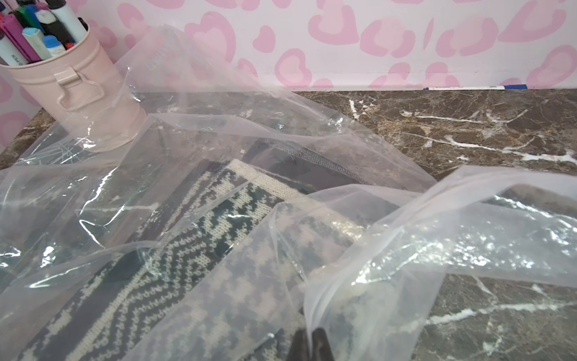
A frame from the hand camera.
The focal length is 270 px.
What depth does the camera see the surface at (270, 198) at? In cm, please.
22.8 cm.
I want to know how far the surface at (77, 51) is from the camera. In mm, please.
302 mm.
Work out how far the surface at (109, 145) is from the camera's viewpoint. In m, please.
0.365 m.
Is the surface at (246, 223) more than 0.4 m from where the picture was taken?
No.
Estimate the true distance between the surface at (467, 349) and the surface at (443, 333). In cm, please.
1.9 cm.
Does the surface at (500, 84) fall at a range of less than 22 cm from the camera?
No.
